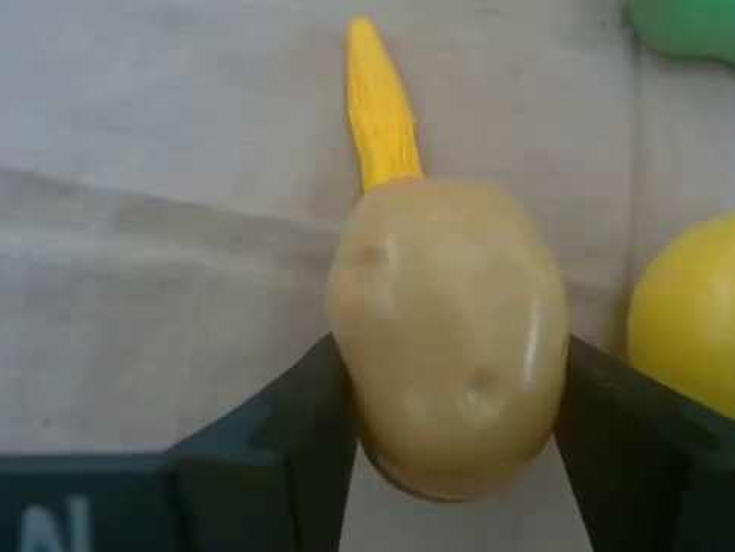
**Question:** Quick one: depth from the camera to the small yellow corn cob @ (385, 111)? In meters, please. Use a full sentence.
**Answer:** The small yellow corn cob @ (385, 111) sits 0.127 meters from the camera.

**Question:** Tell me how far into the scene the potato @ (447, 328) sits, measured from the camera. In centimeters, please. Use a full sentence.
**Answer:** The potato @ (447, 328) has a depth from the camera of 8.1 centimeters.

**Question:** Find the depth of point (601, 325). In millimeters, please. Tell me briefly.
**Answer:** In camera coordinates, point (601, 325) has a depth of 123 millimeters.

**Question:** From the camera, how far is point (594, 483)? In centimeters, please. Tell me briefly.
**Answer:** The distance between the lens and point (594, 483) is 7.9 centimeters.

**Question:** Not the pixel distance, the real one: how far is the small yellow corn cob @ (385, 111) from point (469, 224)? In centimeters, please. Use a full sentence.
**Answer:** distance from the small yellow corn cob @ (385, 111) to point (469, 224) is roughly 5.3 centimeters

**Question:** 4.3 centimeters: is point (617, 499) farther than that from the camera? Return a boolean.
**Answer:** true

